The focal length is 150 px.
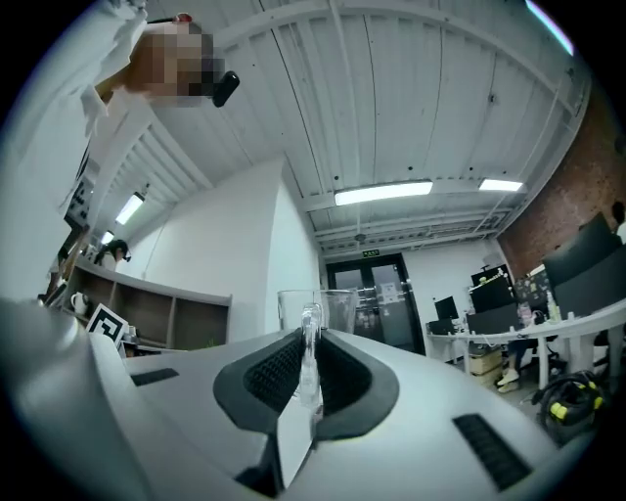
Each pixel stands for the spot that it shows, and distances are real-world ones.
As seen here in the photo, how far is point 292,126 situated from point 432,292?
12.696 feet

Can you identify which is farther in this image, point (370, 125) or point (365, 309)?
point (365, 309)

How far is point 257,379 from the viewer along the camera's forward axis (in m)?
0.06

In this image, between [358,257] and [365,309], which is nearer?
[365,309]

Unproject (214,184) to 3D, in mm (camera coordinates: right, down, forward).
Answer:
(-1242, -878, 1563)

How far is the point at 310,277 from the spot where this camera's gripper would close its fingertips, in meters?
1.69

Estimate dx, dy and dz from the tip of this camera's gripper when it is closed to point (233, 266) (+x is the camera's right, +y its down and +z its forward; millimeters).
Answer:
(-523, 30, 804)

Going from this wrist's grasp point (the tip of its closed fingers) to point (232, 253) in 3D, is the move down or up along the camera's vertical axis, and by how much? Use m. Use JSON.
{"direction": "up", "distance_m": 0.054}

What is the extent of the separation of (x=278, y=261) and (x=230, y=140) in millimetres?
1484

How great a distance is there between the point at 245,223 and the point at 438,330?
325.4 cm

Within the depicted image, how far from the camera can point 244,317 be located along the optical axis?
2.389 ft

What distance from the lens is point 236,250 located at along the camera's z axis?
3.179ft

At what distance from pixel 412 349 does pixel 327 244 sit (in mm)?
2937

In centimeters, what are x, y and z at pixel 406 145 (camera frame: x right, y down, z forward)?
(110.4, -129.3, 135.2)

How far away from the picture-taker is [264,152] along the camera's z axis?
144.4 cm

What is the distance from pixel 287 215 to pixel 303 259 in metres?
0.53

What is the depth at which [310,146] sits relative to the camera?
1429 millimetres

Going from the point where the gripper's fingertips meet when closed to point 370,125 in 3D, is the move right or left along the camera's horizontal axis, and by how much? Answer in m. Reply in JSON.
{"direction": "right", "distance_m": 0.603}

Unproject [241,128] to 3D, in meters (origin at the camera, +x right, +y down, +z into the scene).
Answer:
(-0.748, -1.301, 1.171)

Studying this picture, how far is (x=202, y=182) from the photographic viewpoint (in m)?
1.45

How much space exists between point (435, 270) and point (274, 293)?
369.6 centimetres

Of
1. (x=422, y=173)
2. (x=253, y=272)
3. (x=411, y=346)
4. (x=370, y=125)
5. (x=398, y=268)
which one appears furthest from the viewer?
(x=398, y=268)

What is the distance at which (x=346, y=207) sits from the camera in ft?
7.59

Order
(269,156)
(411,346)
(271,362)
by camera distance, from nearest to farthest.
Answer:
(271,362)
(269,156)
(411,346)

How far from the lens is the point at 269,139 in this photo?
4.339 ft

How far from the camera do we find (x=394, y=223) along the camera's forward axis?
2471 mm

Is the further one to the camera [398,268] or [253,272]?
[398,268]
